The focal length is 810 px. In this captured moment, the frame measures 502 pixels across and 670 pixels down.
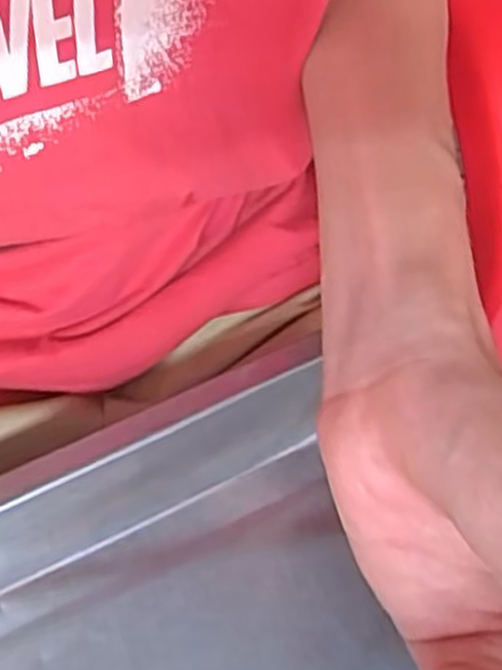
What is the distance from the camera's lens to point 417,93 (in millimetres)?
273

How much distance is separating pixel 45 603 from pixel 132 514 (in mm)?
45

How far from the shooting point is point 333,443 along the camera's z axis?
0.764ft

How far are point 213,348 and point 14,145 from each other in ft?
0.444

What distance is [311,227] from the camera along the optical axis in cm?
39.8

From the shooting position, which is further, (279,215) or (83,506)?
(279,215)

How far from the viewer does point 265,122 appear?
13.53 inches

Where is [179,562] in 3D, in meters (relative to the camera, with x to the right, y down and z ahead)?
(-0.029, 0.086, 0.335)

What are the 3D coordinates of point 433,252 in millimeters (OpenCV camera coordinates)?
(53, -25, 238)

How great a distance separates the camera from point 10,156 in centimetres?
30.3

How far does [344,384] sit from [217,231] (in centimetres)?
18.1

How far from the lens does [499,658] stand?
0.221 metres

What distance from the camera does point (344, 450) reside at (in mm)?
229

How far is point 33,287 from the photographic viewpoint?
1.156ft

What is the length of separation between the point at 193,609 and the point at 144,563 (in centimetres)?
2.5

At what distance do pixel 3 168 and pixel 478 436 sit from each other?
203 millimetres

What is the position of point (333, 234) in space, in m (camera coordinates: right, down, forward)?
(0.027, -0.034, 0.268)

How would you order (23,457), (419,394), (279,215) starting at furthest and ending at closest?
(279,215), (23,457), (419,394)

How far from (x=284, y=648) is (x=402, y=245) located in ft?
0.543

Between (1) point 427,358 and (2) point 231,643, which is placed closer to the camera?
(1) point 427,358

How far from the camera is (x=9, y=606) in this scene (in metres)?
0.325

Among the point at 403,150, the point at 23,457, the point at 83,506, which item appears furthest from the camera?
the point at 23,457

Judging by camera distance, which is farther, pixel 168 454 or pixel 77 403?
pixel 77 403
